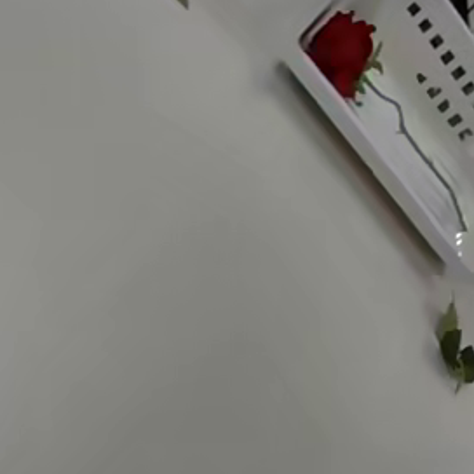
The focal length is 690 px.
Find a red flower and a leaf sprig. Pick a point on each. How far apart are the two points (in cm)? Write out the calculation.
Red flower: at (340, 49), depth ≈ 73.0 cm
Leaf sprig: at (462, 363), depth ≈ 75.3 cm
Offset in the image plane ≈ 36.3 cm
Depth offset = 75.3 - 73.0 = 2.3 cm
Distance = √(offset in the image plane² + depth offset²) = √(36.3² + 2.3²) = 36.4 cm
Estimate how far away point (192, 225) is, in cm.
54.9
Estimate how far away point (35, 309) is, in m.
0.42
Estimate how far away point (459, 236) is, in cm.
88.0
